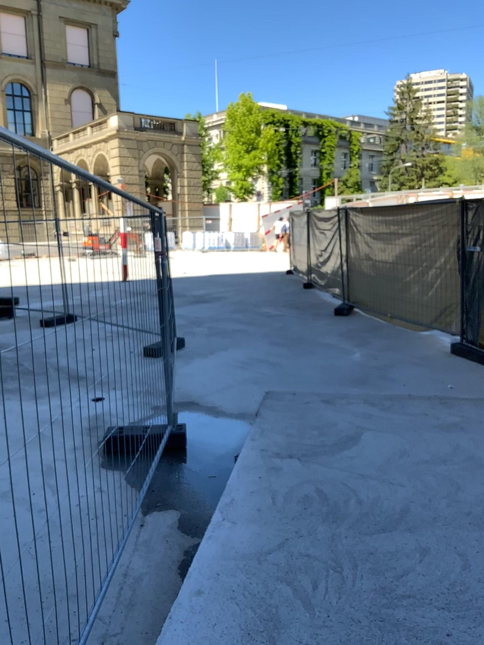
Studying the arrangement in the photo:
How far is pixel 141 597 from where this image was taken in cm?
266

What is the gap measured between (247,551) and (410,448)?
73.1 inches

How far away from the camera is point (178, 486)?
151 inches

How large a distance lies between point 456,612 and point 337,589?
1.60 feet

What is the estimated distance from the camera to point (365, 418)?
4770 millimetres

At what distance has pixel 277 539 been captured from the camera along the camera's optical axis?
2.82 metres

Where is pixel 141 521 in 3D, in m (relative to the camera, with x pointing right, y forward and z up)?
(-0.63, 3.38, -1.25)

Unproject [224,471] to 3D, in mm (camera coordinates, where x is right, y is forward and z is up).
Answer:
(-138, 4031, -1118)

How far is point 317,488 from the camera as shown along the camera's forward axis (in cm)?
341

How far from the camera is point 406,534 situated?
112 inches

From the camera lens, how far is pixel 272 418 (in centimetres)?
486

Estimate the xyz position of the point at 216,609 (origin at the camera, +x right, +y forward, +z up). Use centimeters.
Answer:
(-11, 226, -121)

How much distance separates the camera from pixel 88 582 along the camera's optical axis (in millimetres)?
2717

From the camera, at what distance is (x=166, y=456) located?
4332mm
